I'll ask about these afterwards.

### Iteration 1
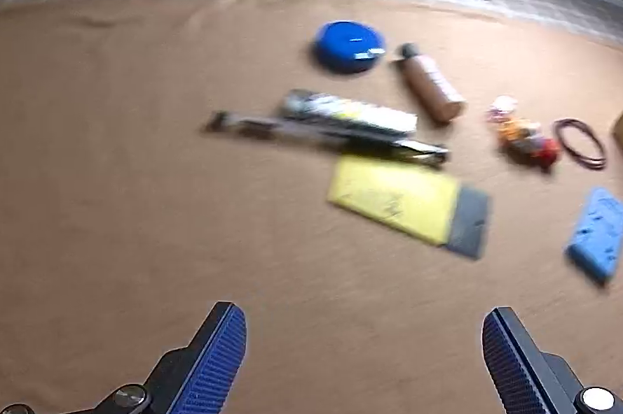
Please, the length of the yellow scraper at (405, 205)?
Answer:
9.7cm

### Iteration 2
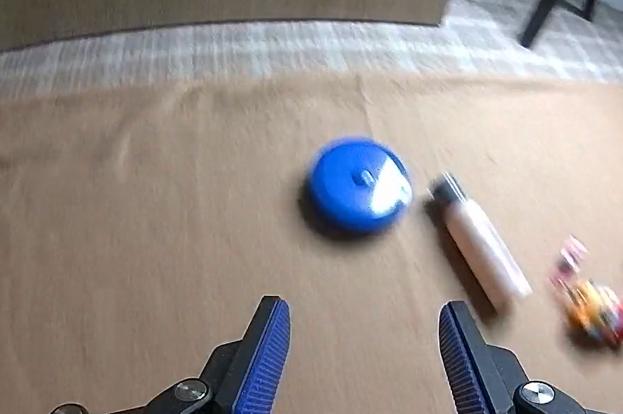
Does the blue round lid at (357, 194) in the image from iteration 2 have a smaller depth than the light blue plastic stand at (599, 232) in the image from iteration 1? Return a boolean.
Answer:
true
